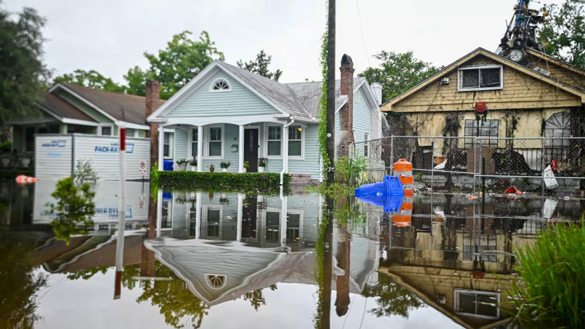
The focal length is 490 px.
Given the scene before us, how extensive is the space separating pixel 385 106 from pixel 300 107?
4.76 metres

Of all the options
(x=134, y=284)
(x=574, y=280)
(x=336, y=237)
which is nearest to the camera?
(x=574, y=280)

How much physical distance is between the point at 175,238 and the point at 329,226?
3.01 meters

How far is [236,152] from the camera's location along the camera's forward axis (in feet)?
84.3

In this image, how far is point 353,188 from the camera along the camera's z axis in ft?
59.8

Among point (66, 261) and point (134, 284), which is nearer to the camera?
point (134, 284)

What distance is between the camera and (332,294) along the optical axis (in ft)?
15.9

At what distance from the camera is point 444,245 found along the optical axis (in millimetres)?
7523

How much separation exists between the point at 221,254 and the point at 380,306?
9.20 feet

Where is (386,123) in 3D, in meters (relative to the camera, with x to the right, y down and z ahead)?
(6.41, -2.79, 33.12)

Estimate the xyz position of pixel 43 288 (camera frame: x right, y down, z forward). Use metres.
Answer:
(-2.50, 1.24, 4.88)

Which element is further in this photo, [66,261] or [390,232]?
[390,232]

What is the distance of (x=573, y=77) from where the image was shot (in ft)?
71.7

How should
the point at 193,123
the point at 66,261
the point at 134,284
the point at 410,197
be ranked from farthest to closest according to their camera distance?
the point at 193,123
the point at 410,197
the point at 66,261
the point at 134,284

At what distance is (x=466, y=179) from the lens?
69.3ft

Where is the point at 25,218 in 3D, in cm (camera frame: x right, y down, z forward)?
(-531, 107, 965)

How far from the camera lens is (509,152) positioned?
20.7 meters

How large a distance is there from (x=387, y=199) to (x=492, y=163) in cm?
760

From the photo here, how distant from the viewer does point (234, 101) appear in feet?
80.7

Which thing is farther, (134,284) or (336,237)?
(336,237)

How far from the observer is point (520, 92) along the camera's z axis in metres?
20.6

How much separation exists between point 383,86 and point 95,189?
30634mm

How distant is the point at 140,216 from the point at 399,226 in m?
5.44
